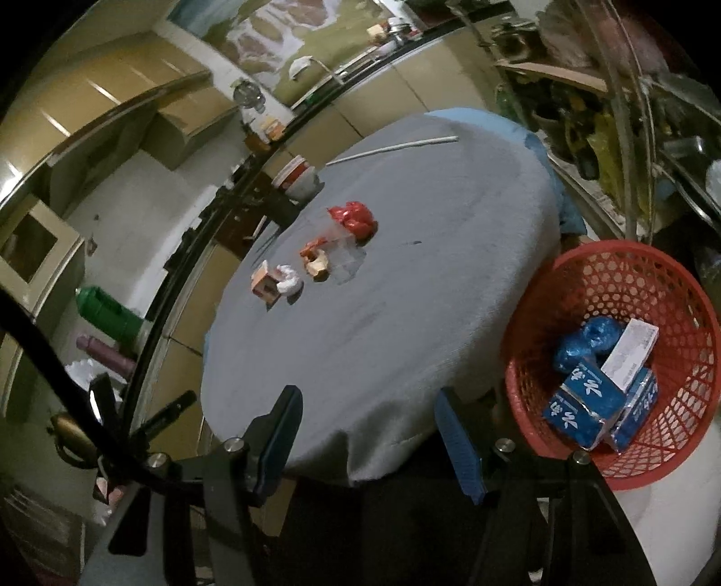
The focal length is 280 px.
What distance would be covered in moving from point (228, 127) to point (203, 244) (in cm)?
164.9

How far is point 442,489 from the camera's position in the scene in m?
0.222

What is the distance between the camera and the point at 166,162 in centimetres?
126.4

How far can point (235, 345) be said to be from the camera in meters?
0.530

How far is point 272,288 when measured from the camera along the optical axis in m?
0.485

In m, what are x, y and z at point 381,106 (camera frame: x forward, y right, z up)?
(1.239, 0.098, 1.201)

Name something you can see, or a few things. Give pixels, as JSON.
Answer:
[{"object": "white box", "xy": [631, 352]}, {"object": "red mesh basket", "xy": [675, 288]}]

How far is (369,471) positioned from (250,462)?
0.185 meters

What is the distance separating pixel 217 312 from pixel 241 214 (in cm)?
54.1

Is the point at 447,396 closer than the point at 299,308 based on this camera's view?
Yes

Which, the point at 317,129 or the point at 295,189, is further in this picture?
the point at 317,129

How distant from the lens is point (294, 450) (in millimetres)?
276

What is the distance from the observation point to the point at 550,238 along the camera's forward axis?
227 millimetres

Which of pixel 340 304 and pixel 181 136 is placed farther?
pixel 181 136

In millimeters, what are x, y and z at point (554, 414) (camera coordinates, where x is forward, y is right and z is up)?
(212, 186, -96)

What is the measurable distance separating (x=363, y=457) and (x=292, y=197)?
26.05 inches

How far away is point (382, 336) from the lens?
0.275 metres

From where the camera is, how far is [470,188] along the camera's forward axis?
29.9 centimetres
